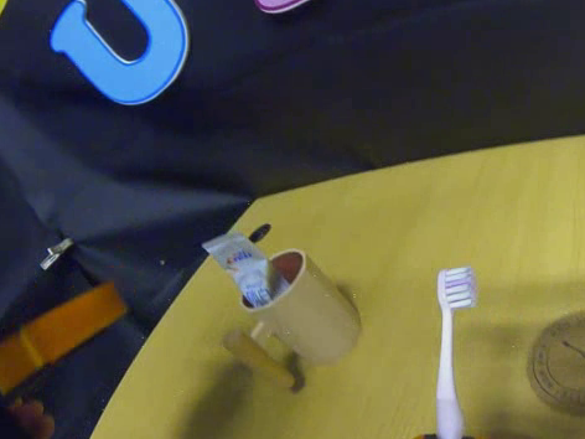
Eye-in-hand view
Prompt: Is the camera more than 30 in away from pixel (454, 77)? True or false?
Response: false

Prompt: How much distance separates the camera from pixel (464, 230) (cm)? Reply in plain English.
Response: The distance from the camera to pixel (464, 230) is 39 cm.

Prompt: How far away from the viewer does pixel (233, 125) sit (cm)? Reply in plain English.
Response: Seen from the camera, pixel (233, 125) lies at a depth of 65 cm.

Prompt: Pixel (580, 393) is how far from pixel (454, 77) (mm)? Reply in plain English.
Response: Pixel (454, 77) and pixel (580, 393) sit about 400 mm from each other.

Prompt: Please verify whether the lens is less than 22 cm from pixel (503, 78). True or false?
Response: false

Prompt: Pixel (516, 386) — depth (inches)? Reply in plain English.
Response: From the lens, pixel (516, 386) is about 9 in away.

